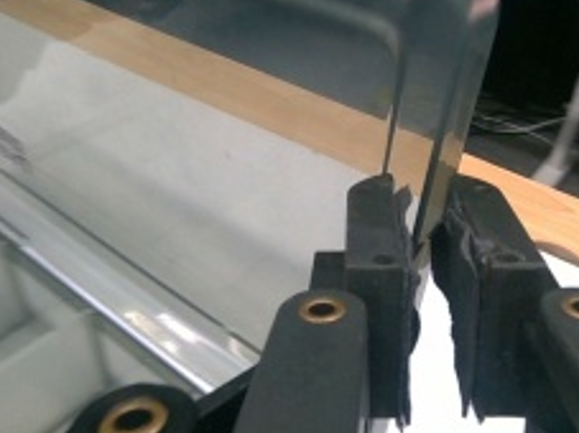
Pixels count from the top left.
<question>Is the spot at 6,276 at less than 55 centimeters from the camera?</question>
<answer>Yes.</answer>
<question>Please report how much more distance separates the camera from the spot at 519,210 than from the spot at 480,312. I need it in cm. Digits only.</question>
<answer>26.5</answer>
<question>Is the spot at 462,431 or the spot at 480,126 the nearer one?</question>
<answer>spot at 462,431</answer>
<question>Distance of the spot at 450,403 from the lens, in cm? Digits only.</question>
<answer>21.2</answer>
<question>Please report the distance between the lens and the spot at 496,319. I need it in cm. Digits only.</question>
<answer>7.6</answer>
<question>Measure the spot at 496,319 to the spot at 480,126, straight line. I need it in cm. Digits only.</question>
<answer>180.8</answer>
